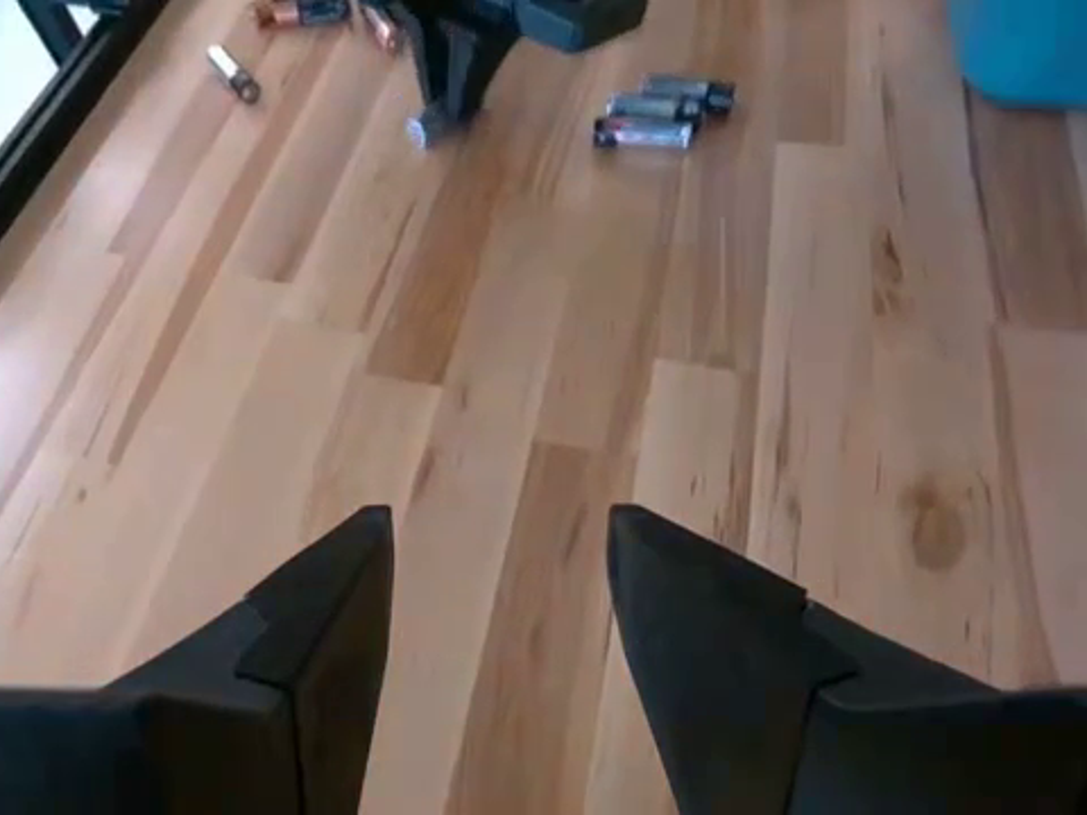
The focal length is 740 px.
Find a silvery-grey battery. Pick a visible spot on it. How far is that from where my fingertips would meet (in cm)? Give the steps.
Where the fingertips would meet: pixel (512, 542), depth ≈ 11.0 cm
Silvery-grey battery: pixel (617, 132), depth ≈ 38.0 cm
Forward = object depth - fingertip depth = 38.0 - 11.0 = 27.0 cm
Right of the fingertips ≈ 7.9 cm
Down from the fingertips ≈ -16.5 cm
Total distance = √(forward² + right² + down²) = √(27.0² + 7.9² + (-16.5)²) = 32.6 cm
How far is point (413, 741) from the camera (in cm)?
25.6
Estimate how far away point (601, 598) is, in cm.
27.2
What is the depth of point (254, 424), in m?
0.330
